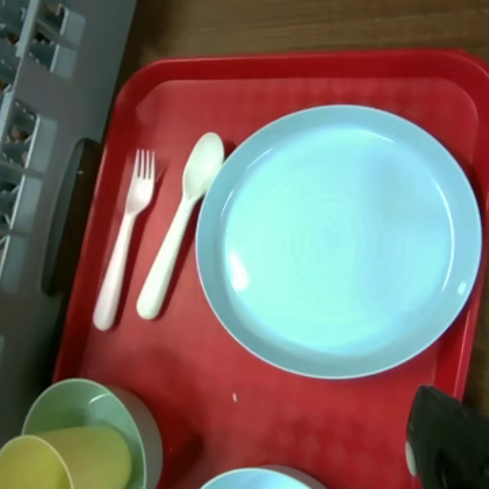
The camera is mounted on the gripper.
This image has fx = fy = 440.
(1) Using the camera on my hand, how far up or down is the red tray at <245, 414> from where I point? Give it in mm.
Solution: Down 175 millimeters.
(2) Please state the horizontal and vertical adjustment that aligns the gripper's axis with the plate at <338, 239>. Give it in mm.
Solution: Right 96 millimeters, then down 52 millimeters.
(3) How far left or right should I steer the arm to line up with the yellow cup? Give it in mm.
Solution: Left 82 millimeters.
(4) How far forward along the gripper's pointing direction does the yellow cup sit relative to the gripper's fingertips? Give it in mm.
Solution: About 134 millimeters.
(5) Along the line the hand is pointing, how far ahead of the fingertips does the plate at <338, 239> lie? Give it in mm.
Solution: About 205 millimeters.
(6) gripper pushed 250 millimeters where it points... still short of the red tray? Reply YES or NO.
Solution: NO.
